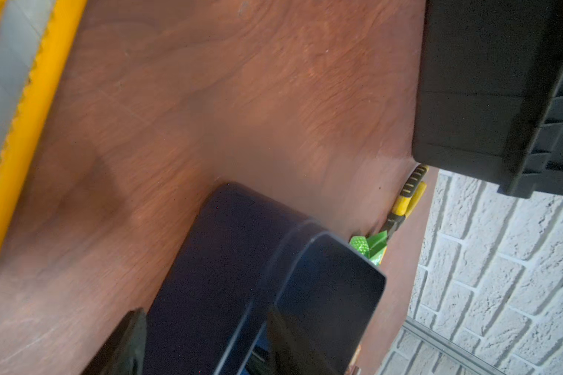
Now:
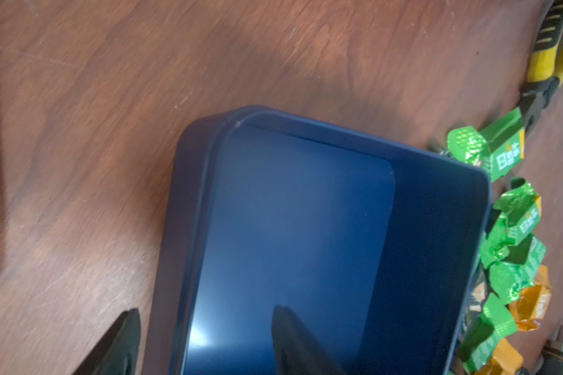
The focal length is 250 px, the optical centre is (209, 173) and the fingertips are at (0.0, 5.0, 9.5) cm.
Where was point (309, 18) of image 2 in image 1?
[315, 137]
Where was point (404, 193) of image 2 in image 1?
[338, 280]
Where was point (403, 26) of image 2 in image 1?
[356, 159]
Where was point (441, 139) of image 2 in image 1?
[348, 239]
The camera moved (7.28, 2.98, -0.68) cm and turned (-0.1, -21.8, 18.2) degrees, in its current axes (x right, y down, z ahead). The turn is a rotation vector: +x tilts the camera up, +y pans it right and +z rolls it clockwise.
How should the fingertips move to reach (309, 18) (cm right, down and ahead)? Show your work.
Same point in image 1: (315, 137)
Lens distortion: small
Without the rotation = (315, 137) rotated by (0.1, 21.8, -18.2) degrees = (431, 69)
Shift in x = 431 − 309 = 122 px
Pixels from centre = 431 − 209 = 222 px
Depth = (focal length × move right − pixels from centre × move ahead) ÷ shift = (250 × 7.28 − 222 × (-0.68)) ÷ 122 = (1820 − (-150.96)) ÷ 122 = 1970.96 ÷ 122 = 16.2 cm
Right of the camera ≈ 6.5 cm
Down from the camera ≈ -9.5 cm
From the fingertips = (right, down, depth) − fingertips = (6.5, -9.5, 16.2) − (0.0, 5.0, 9.5) = (6.5, -14.5, 6.7) cm
Between the fingers? no
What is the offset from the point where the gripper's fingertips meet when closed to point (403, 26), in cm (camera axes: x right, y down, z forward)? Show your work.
Same point in image 1: (356, 159)
Lens distortion: small
Without the rotation = (356, 159) rotated by (0.1, 21.8, -18.2) degrees = (510, 71)
Shift in x = 510 − 403 = 107 px
Pixels from centre = 510 − 209 = 301 px
Depth = (focal length × move right − pixels from centre × move ahead) ÷ shift = (250 × 7.28 − 301 × (-0.68)) ÷ 107 = (1820 − (-204.68)) ÷ 107 = 2024.68 ÷ 107 = 18.9 cm
Right of the camera ≈ 14.7 cm
Down from the camera ≈ -10.5 cm
From the fingertips = (right, down, depth) − fingertips = (14.7, -10.5, 18.9) − (0.0, 5.0, 9.5) = (14.7, -15.5, 9.4) cm
Between the fingers? no
